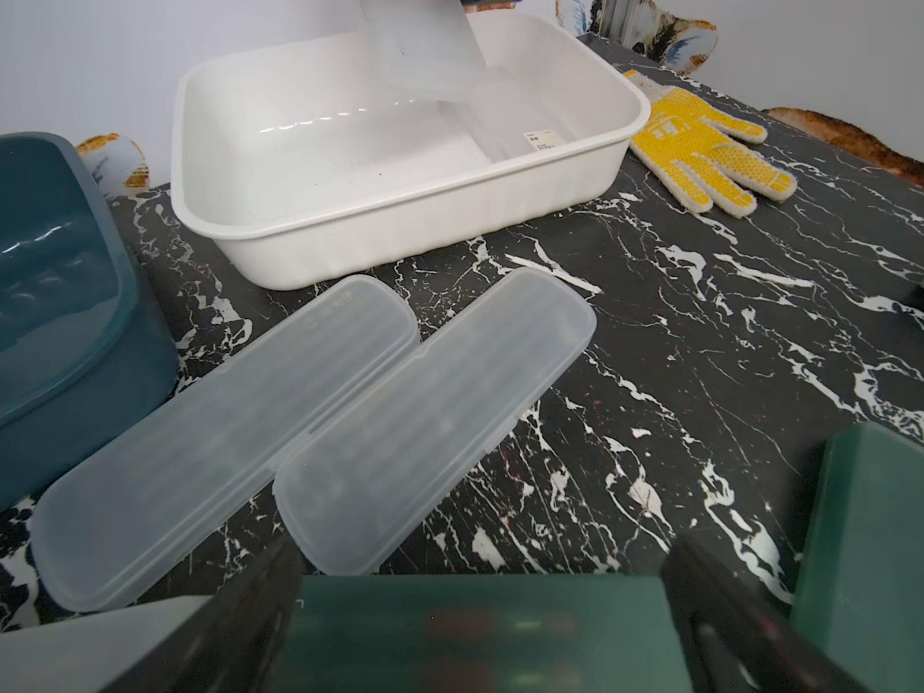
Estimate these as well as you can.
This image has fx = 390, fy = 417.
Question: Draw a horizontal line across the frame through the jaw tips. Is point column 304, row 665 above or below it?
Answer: below

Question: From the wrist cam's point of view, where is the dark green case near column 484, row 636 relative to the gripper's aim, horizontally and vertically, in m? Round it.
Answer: left by 0.00 m, then down by 0.09 m

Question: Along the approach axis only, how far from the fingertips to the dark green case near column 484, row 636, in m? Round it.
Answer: about 0.03 m

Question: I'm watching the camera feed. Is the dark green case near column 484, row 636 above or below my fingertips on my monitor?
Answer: below

